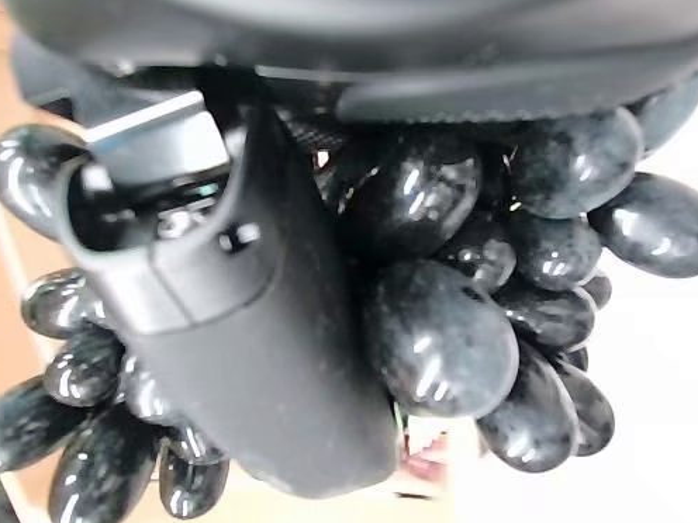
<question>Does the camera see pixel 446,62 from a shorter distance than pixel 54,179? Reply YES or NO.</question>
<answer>YES</answer>
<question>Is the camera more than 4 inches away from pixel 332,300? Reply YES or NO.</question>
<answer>NO</answer>
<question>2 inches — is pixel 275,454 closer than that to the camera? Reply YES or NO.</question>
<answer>NO</answer>
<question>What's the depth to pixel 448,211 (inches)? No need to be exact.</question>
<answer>Approx. 3 inches</answer>
